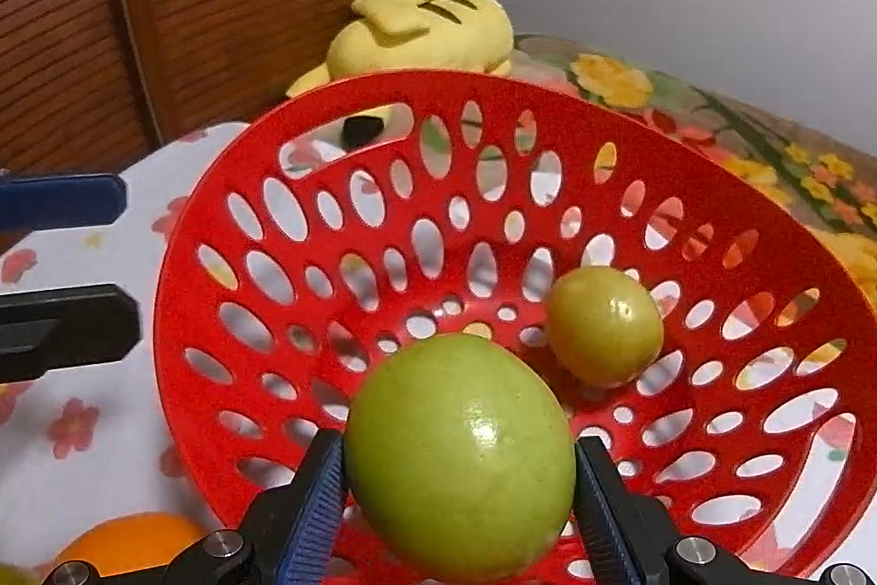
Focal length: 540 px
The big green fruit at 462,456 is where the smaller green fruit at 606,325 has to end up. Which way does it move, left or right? Left.
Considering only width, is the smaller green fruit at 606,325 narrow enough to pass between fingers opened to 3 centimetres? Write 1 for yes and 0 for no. 0
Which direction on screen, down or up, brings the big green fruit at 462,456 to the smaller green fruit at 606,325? Up.
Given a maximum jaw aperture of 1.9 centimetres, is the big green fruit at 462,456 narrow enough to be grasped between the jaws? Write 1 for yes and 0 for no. 0
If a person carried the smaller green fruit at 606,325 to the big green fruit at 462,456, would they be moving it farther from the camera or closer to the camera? Closer.
